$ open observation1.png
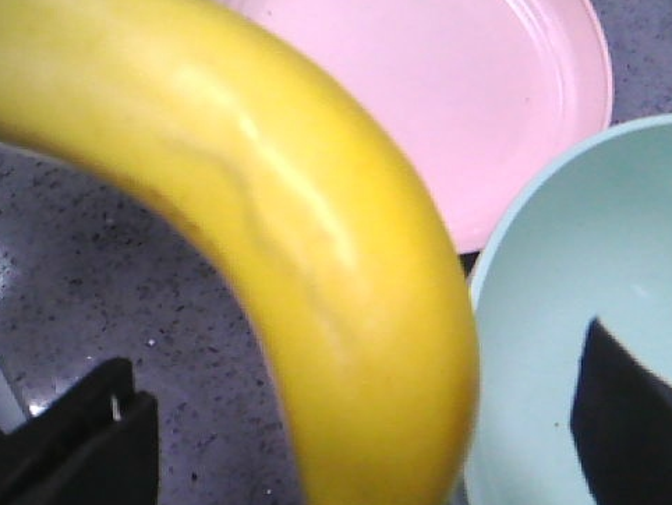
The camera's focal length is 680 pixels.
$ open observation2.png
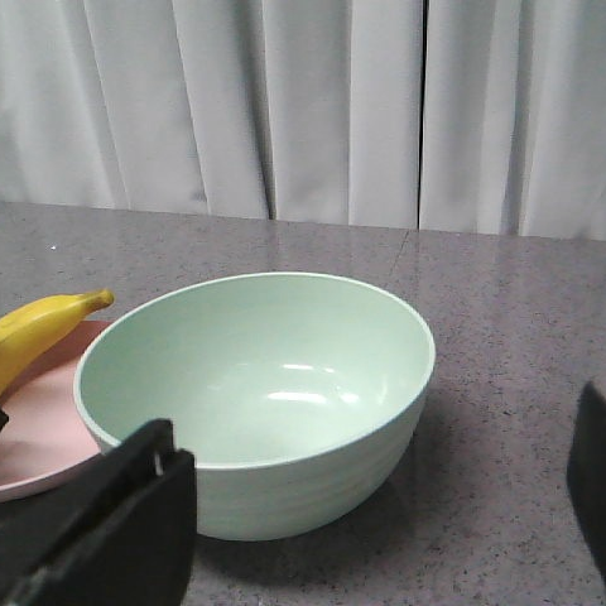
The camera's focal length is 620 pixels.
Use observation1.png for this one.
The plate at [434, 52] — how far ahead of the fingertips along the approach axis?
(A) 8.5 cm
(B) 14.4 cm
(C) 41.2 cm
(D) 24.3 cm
(D)
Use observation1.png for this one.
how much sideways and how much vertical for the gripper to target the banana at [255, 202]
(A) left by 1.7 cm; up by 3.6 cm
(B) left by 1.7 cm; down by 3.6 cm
(A)
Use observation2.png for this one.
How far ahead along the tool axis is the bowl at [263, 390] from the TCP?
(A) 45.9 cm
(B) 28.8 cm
(B)
